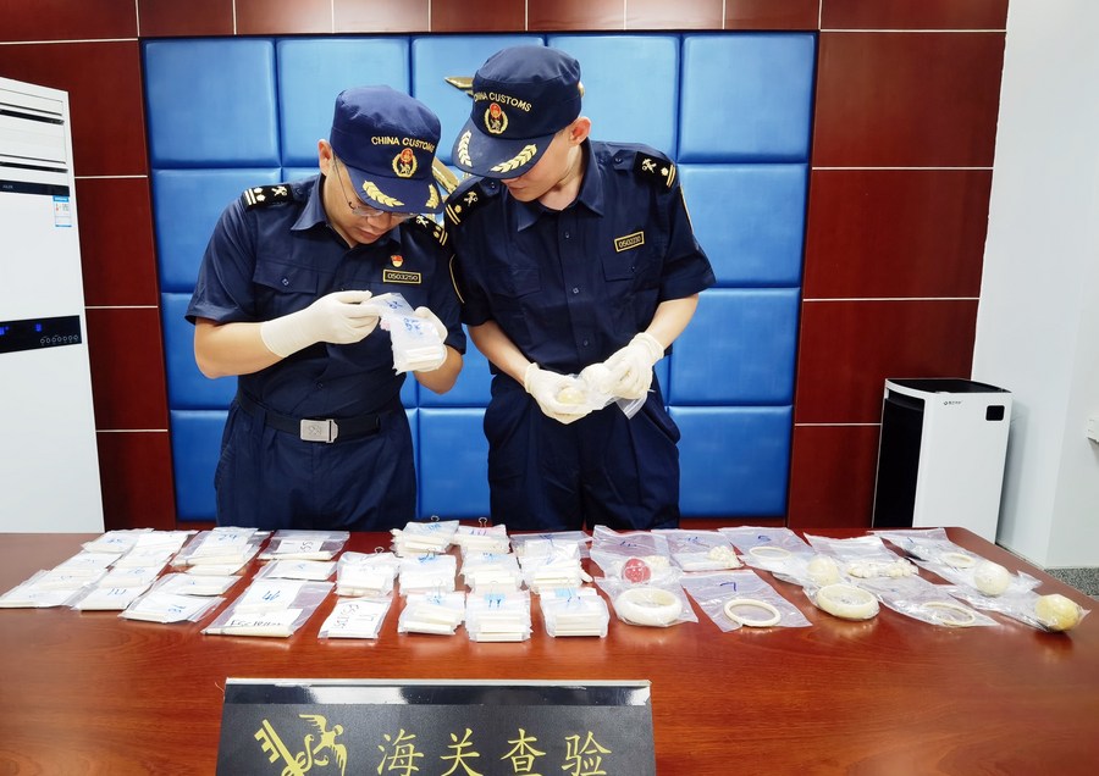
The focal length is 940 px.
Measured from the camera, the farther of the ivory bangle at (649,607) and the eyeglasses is the eyeglasses.
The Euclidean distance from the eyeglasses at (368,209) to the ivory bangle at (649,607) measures 3 feet.
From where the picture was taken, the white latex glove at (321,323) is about 5 feet away.
